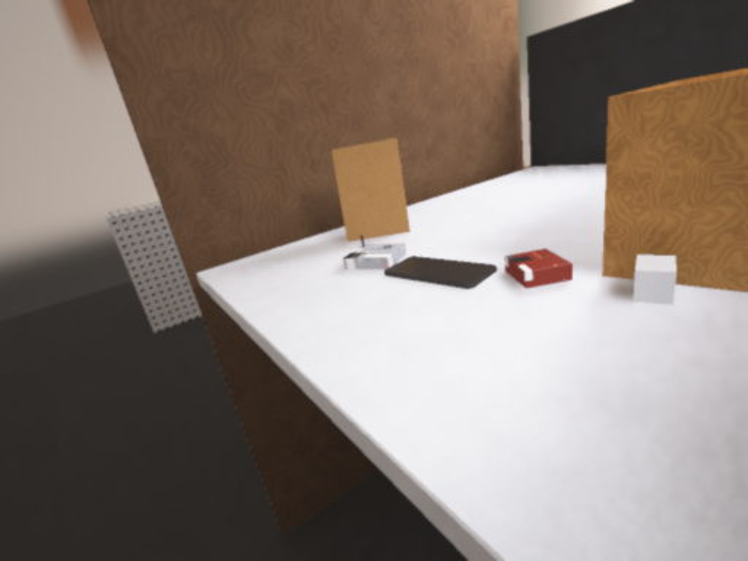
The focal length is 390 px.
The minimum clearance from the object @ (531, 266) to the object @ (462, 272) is 10mm.
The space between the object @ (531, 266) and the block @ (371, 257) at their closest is 181mm.
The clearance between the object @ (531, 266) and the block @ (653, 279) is 65mm.
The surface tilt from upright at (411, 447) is 90°.
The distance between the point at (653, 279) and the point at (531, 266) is 128mm.
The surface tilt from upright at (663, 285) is 0°.
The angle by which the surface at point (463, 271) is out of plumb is 90°.
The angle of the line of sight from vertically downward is 69°.
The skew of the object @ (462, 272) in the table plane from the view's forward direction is 43°.
